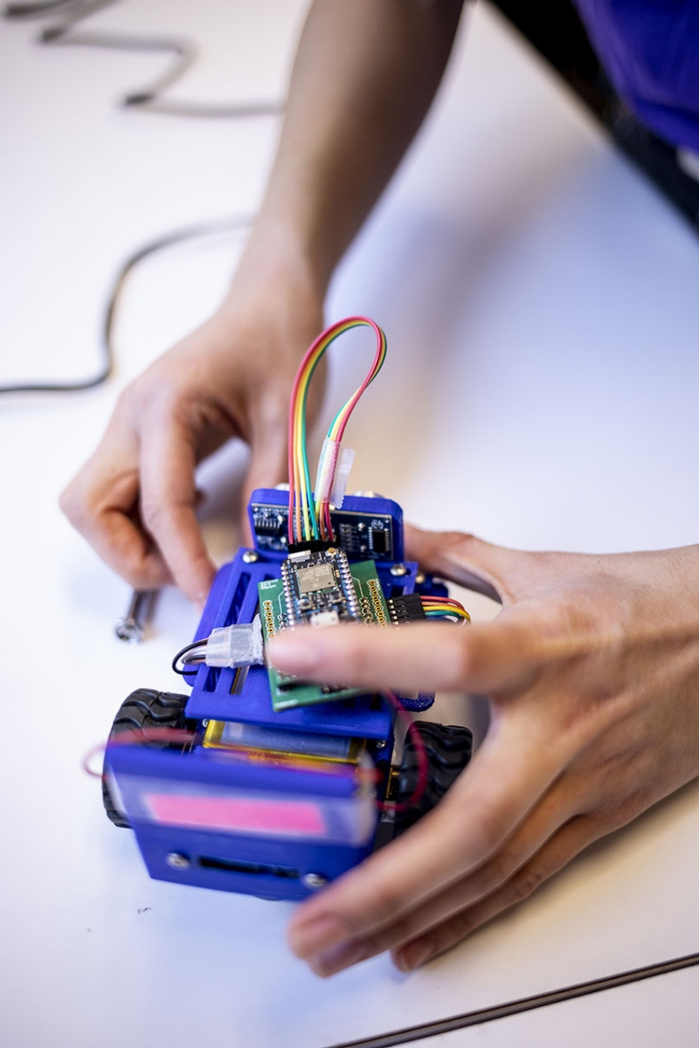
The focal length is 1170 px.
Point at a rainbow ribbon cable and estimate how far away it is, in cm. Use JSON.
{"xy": [331, 452], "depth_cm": 32.9}
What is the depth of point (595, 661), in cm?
31.0
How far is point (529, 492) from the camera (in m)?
0.431
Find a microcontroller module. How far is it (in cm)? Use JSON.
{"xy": [318, 608], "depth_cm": 31.6}
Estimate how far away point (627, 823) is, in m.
0.331
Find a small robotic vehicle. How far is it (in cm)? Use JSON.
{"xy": [279, 732], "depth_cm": 31.0}
